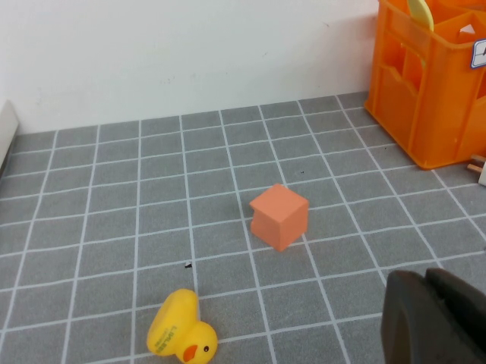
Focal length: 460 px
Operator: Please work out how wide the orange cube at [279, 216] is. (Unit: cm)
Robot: About 5.5 cm, judging by the image.
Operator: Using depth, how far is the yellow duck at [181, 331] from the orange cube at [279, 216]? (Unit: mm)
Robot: approx 124 mm
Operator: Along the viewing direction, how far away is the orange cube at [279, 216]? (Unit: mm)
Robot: 376 mm, roughly.
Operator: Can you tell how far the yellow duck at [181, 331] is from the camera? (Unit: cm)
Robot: Around 30.6 cm.
